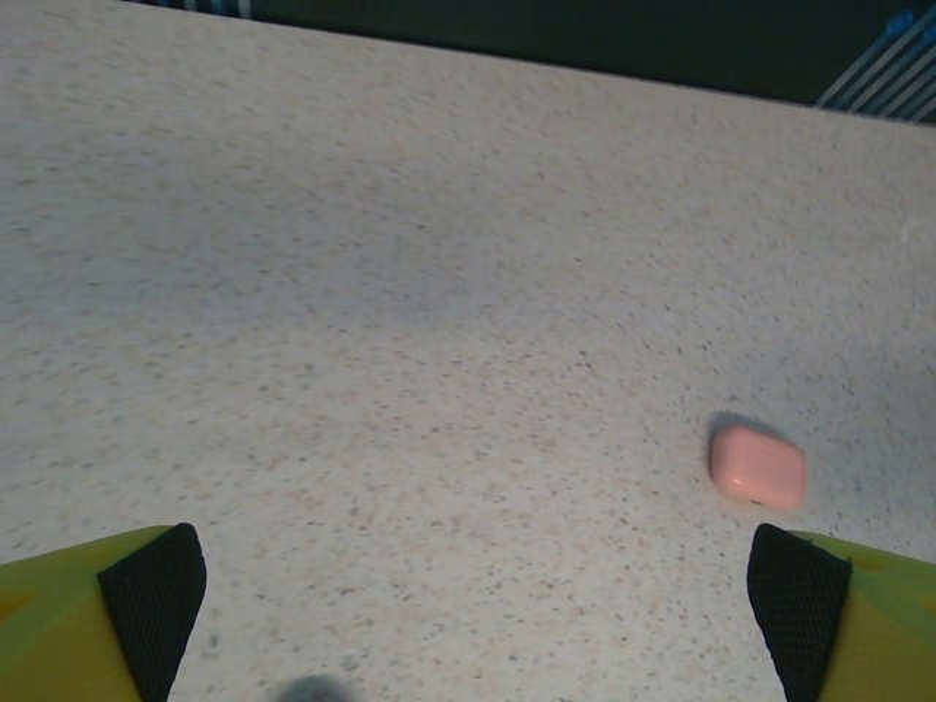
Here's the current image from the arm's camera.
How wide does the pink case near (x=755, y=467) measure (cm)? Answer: 4.0 centimeters
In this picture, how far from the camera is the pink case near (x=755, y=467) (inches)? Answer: 13.4 inches
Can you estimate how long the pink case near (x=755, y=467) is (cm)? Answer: 5.8 centimeters
